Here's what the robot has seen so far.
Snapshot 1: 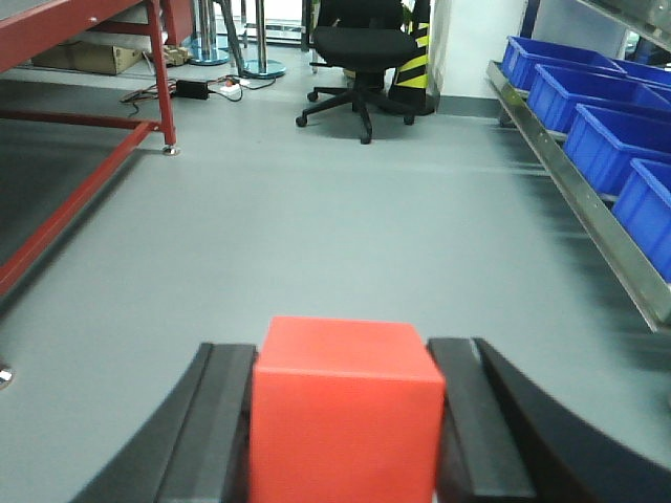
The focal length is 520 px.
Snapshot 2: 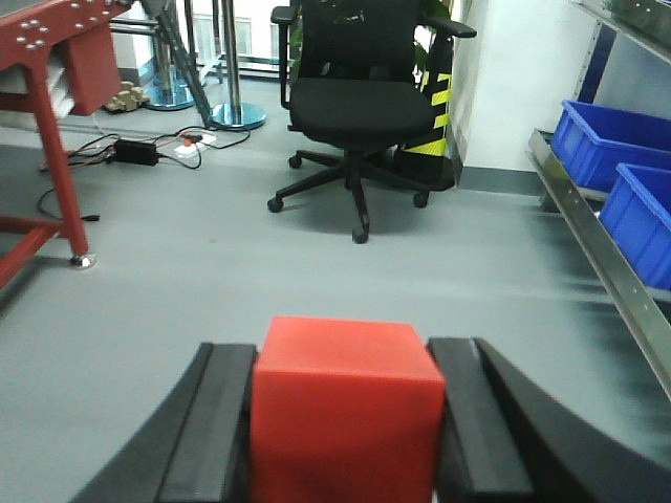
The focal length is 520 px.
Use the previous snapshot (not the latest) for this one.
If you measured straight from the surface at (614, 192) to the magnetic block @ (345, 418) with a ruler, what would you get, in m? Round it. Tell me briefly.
Straight line: 1.7 m.
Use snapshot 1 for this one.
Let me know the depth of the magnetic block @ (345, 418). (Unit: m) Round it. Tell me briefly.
I'd say 0.1 m.
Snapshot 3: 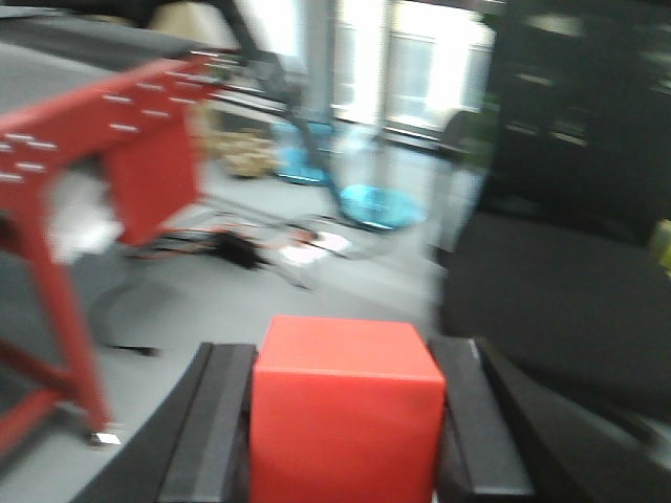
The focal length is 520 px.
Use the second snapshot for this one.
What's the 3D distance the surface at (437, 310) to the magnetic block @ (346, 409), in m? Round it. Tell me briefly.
Just about 1.5 m.
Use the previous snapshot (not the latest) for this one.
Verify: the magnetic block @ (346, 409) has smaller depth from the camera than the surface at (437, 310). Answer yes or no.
yes
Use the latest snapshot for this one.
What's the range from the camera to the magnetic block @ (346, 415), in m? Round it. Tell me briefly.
That's 0.1 m.
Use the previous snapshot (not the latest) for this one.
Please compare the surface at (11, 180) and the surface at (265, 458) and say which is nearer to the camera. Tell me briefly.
The surface at (265, 458) is in front.
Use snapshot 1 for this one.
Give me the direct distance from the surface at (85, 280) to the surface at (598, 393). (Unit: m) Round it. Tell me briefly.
Looks like 1.5 m.
